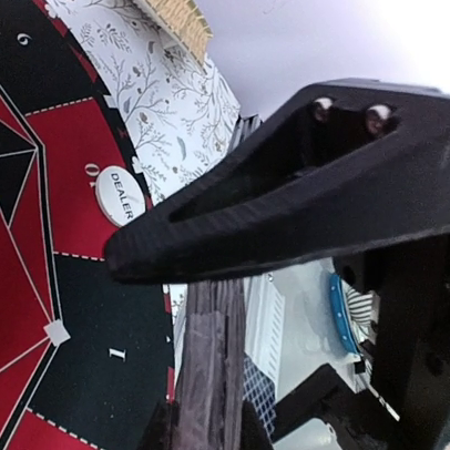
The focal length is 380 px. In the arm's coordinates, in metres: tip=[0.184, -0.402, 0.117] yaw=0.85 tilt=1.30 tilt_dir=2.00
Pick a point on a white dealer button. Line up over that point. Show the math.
White dealer button: at (121, 197)
Spot straight below the gripper: (8, 416)
Gap right in the picture ≈ 0.045 m
Gap up in the picture ≈ 0.157 m
Picture right, in the arm's axes = (cos(yaw), sin(yaw)) = (cos(0.85), sin(0.85)) = (0.660, 0.751)
Picture up, in the arm's axes = (-sin(yaw), cos(yaw)) = (-0.751, 0.660)
Move = gap right × picture right + gap up × picture up = 0.045 × (0.660, 0.751) + 0.157 × (-0.751, 0.660) = (-0.088, 0.137) m
Goal = tip + move = (0.184, -0.402) + (-0.088, 0.137) = (0.096, -0.265) m
Distance to move = √((-0.088)² + 0.137²) = 0.163 m
Lined up to begin with (within 0.02 m)? 0.163 ≥ 0.02, so no
